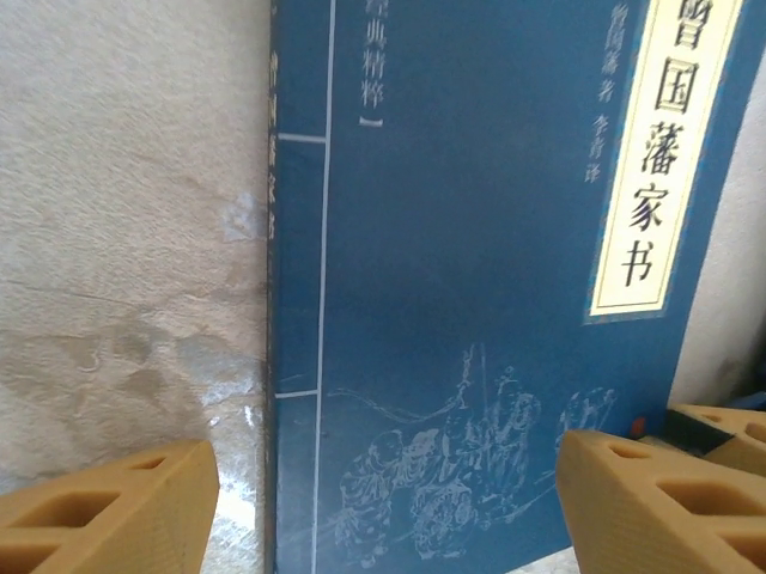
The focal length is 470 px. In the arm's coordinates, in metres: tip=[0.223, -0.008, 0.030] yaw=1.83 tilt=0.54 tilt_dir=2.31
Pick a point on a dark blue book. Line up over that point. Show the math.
Dark blue book: at (498, 170)
Where the gripper would land: (357, 427)
Gap right in the picture ≈ 0.034 m
Gap up in the picture ≈ 0.056 m
Picture right, in the arm's axes = (cos(yaw), sin(yaw)) = (cos(1.83), sin(1.83)) = (-0.256, 0.967)
Picture up, in the arm's axes = (-sin(yaw), cos(yaw)) = (-0.967, -0.256)
Move = gap right * picture right + gap up * picture up = 0.034 * (-0.256, 0.967) + 0.056 * (-0.967, -0.256) = (-0.063, 0.019) m
Goal = tip + move = (0.223, -0.008) + (-0.063, 0.019) = (0.160, 0.011) m
Distance to move = sqrt((-0.063)^2 + 0.019^2) = 0.066 m
Lined up already (within 0.02 m)? 0.066 >= 0.02, so no
